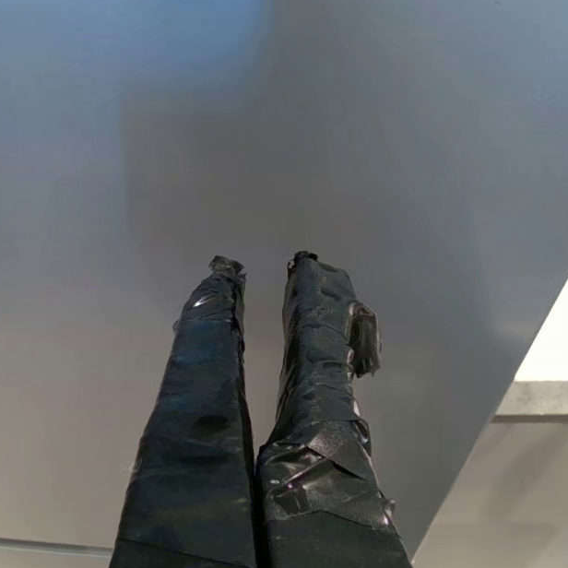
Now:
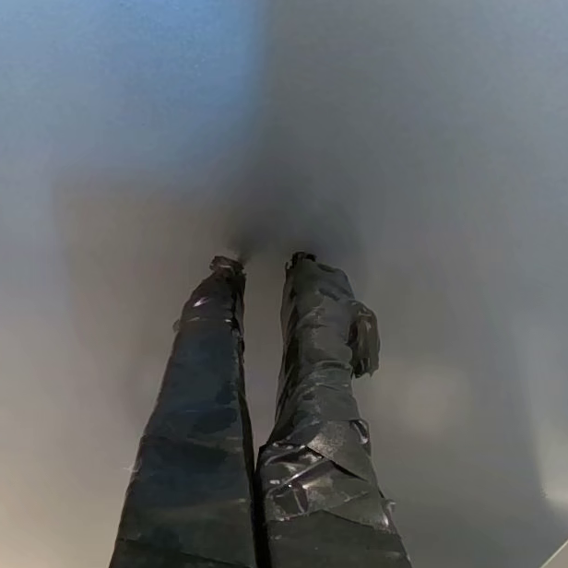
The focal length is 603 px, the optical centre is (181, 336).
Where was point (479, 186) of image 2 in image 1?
[383, 61]
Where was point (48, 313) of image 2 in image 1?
[70, 190]
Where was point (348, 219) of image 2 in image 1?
[291, 94]
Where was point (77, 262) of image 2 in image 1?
[92, 141]
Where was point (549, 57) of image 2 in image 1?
out of view
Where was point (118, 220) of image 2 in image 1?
[123, 103]
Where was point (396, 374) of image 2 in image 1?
[342, 232]
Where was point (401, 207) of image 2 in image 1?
[329, 81]
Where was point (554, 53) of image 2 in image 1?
out of view
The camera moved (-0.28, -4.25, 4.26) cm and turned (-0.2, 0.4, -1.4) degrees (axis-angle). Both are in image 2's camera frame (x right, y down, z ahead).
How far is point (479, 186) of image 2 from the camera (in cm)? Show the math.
In image 1: (383, 61)
Lens distortion: small
Without the rotation = (383, 61) rotated by (0.2, -0.4, 1.4) degrees = (385, 64)
Parallax in y = 64 - 186 = -122 px
Pixels from centre = 64 - 336 = -272 px
Depth = (focal length * move down - pixels from centre * move ahead) / parallax = (603 * (-4.25) - (-272) * 4.26) / (-122) = (-2562.75 - (-1158.72)) / (-122) = -1404.03 / (-122) = 11.5 cm
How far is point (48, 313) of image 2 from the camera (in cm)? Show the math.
In image 1: (70, 190)
Lens distortion: small
Without the rotation = (70, 190) rotated by (0.2, -0.4, 1.4) degrees = (69, 185)
Parallax in y = 185 - 313 = -128 px
Pixels from centre = 185 - 336 = -151 px
Depth = (focal length * move down - pixels from centre * move ahead) / parallax = (603 * (-4.25) - (-151) * 4.26) / (-128) = (-2562.75 - (-643.26)) / (-128) = -1919.49 / (-128) = 15.0 cm
